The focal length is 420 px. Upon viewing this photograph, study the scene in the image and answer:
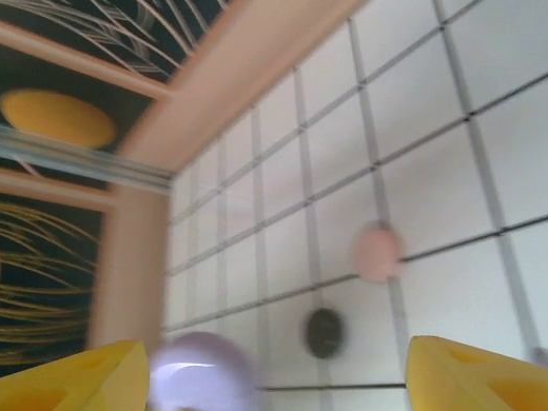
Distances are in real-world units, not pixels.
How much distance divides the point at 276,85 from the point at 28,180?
0.496 m

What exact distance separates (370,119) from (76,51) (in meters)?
0.419

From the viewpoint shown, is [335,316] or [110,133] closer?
[335,316]

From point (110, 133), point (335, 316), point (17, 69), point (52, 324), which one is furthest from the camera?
point (110, 133)

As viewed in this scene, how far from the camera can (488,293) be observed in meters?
0.301

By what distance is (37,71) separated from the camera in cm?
60.3

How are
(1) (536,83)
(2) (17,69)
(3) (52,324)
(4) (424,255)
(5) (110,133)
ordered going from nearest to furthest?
(1) (536,83) → (4) (424,255) → (2) (17,69) → (3) (52,324) → (5) (110,133)

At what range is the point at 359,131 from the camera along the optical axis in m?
0.442

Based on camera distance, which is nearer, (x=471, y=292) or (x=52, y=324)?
(x=471, y=292)

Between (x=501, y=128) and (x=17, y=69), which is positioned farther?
(x=17, y=69)

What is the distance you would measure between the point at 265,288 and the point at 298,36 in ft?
1.100

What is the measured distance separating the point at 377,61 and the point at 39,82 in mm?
506

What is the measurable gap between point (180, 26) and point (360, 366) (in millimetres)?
460

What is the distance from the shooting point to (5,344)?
650 millimetres

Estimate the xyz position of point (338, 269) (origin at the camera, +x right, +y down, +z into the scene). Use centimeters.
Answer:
(6.6, 6.5, 42.6)

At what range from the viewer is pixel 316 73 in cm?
52.5

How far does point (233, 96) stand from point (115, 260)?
0.392 metres

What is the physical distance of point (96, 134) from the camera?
76.2cm

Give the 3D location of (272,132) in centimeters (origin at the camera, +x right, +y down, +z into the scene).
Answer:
(-0.2, -10.2, 58.1)

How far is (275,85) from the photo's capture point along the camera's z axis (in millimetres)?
601

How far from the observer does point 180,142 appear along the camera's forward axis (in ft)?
2.621

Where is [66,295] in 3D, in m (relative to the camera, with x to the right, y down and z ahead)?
(-0.367, 0.160, 0.728)

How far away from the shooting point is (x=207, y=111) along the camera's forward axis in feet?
2.327
